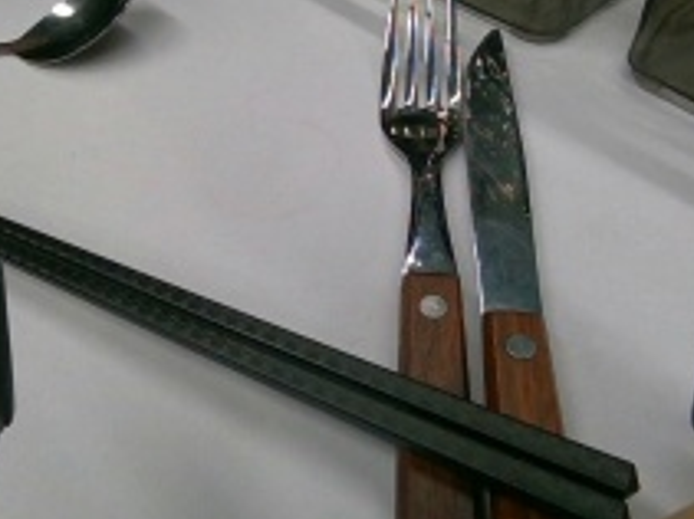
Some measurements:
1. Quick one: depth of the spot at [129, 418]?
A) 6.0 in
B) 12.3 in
A
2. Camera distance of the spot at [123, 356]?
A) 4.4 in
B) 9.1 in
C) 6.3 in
C
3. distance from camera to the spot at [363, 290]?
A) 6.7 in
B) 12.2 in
A
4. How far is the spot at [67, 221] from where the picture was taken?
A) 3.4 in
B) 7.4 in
B
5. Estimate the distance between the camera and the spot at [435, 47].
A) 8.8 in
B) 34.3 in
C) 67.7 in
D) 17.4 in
A
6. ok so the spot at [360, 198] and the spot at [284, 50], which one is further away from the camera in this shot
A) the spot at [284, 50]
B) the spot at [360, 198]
A
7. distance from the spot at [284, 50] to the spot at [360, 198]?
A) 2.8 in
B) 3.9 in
A
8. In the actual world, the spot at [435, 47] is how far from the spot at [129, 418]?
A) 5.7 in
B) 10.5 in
A
